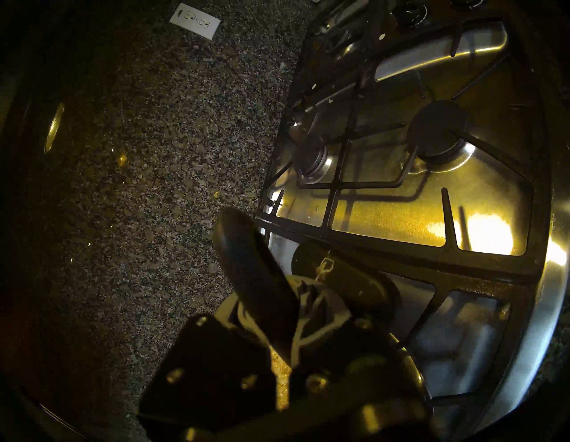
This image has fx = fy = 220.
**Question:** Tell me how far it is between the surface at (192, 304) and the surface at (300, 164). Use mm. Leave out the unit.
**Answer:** 419

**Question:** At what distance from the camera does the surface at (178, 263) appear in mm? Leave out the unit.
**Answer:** 491

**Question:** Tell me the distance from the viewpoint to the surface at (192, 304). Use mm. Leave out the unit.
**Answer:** 517

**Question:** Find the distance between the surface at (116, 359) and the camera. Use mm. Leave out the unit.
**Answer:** 429

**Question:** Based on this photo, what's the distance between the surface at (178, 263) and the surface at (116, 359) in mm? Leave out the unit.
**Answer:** 283

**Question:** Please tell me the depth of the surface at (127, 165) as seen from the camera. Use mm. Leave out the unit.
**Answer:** 418

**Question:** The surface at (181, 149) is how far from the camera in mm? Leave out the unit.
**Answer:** 470

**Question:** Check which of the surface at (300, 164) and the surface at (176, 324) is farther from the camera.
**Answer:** surface at (176, 324)

